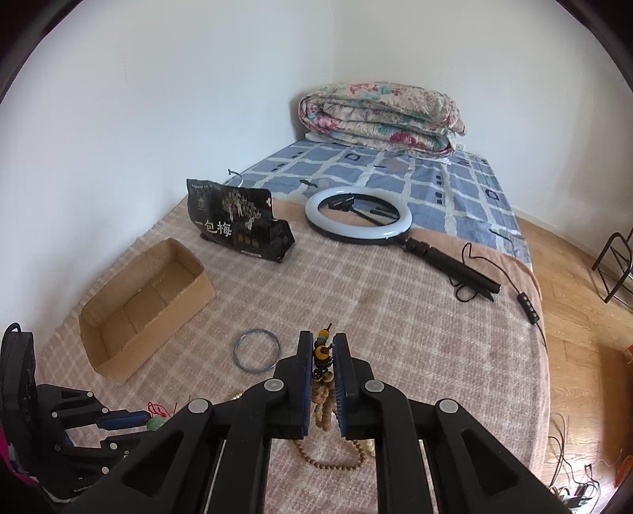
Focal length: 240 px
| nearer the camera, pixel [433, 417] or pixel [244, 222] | pixel [433, 417] |
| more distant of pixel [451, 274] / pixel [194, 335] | pixel [451, 274] |
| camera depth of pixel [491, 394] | 9.9 inches |
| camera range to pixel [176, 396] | 10.7 inches |
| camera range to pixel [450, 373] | 11.3 inches |
